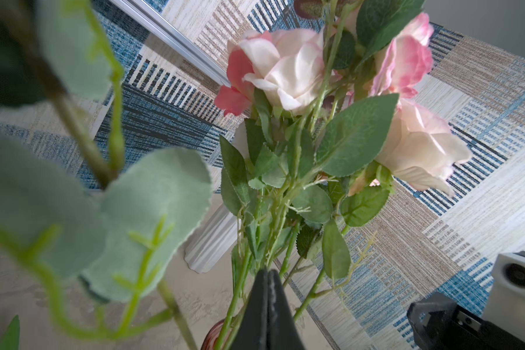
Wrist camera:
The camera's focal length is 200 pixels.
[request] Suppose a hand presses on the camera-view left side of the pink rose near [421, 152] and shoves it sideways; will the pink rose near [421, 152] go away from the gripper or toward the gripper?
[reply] Away from the gripper
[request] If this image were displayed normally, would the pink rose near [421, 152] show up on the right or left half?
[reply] Right
